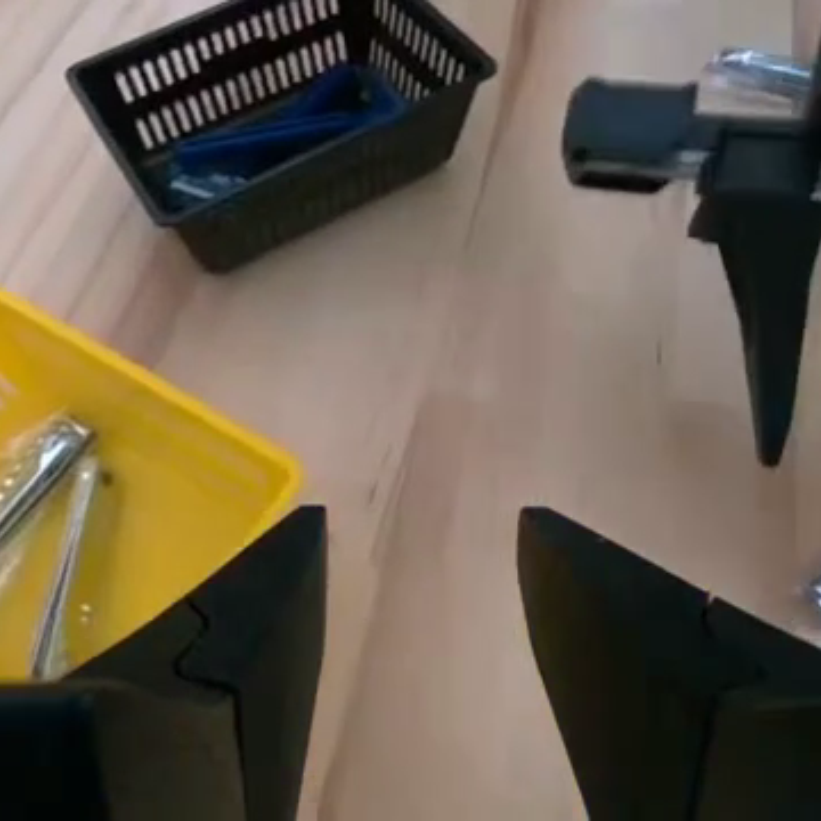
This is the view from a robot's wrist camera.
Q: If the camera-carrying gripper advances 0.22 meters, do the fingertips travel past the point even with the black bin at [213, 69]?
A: nope
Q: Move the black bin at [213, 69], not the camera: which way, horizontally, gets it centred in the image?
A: right
